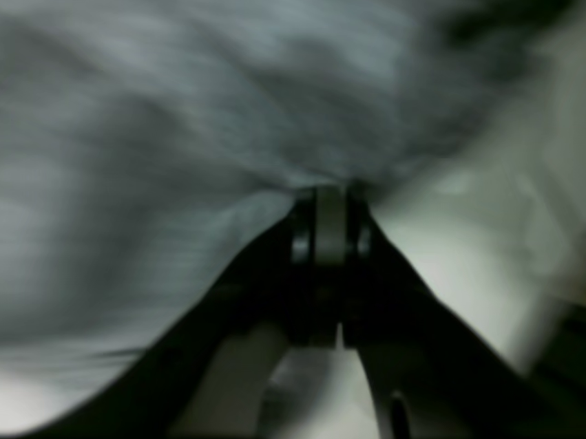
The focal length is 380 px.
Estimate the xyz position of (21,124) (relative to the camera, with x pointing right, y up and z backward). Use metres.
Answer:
(-0.087, 0.030, -0.131)

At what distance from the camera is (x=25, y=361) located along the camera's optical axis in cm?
13.8

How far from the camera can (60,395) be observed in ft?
0.456

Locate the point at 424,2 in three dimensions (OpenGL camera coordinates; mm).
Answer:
(44, 72, -122)

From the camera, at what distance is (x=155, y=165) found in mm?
127

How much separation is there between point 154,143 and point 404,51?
0.089m

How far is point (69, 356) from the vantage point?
0.137 meters

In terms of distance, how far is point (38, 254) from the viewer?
134 mm

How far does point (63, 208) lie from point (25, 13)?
0.062 meters

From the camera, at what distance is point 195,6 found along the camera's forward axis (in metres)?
0.125

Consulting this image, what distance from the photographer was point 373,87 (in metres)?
0.127

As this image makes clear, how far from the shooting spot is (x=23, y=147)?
0.131 meters

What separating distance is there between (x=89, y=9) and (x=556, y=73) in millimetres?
159

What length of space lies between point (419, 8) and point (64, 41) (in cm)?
11.5

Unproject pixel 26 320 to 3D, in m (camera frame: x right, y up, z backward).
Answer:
(-0.091, -0.035, -0.136)

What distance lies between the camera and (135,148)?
12.8 centimetres

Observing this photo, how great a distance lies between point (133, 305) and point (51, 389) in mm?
44

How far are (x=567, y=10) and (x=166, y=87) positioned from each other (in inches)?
5.57
